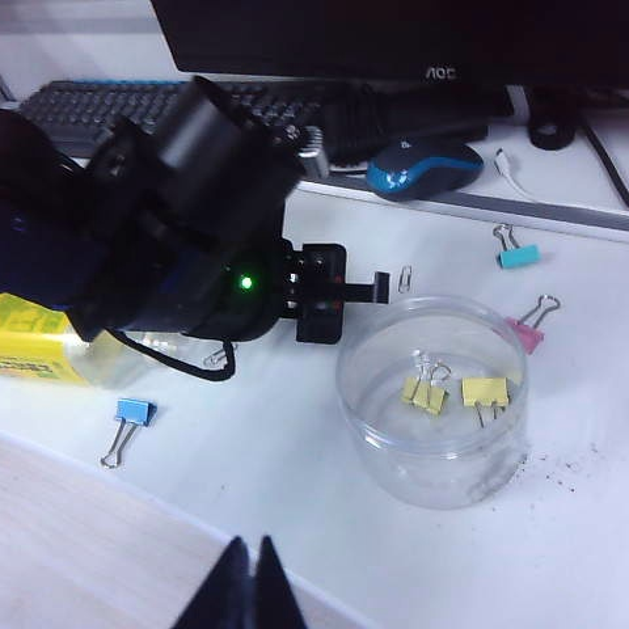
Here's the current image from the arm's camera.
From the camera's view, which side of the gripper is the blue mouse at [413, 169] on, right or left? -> right
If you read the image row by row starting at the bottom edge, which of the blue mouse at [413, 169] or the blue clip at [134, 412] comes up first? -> the blue clip
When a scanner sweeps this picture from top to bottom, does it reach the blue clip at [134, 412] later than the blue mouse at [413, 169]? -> yes
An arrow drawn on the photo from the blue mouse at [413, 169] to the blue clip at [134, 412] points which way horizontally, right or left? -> left
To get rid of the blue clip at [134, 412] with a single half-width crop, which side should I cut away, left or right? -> left
